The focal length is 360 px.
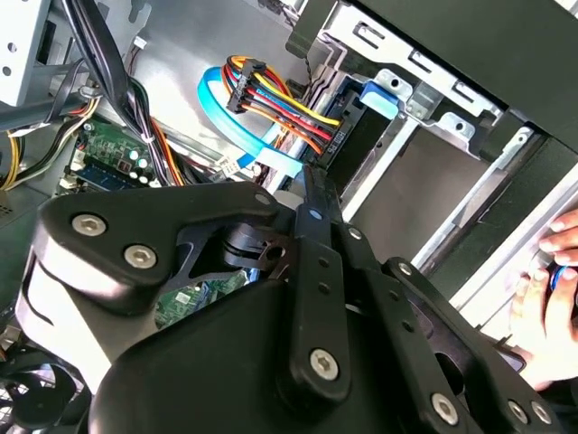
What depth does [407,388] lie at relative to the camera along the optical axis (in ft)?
0.221

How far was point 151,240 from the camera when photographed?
0.076m

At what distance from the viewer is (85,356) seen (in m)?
0.066

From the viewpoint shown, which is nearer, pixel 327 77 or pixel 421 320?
pixel 421 320

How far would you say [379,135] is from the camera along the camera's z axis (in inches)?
6.50

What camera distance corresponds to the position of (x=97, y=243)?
69mm

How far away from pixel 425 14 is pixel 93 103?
0.811ft

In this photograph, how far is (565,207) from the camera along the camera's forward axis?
1.138 feet

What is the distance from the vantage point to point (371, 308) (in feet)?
0.290

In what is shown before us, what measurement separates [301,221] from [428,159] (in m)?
0.174

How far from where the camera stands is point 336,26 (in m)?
0.133

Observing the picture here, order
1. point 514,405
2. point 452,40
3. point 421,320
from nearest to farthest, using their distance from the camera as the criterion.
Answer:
point 514,405, point 421,320, point 452,40

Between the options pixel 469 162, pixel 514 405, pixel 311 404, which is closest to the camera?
pixel 311 404

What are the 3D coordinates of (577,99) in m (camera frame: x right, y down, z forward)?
(0.114, -0.045, 0.139)

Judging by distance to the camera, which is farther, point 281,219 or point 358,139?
point 358,139

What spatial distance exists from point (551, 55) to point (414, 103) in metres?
0.051

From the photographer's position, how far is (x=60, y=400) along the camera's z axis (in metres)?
0.311

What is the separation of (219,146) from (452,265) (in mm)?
224

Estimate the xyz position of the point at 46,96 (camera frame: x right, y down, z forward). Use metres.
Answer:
(-0.155, -0.076, 0.227)

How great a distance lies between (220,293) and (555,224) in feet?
1.105

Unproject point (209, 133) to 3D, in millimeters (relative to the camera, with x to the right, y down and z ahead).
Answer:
(-70, -72, 317)

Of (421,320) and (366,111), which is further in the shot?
(366,111)

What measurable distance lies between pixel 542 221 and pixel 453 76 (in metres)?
0.293
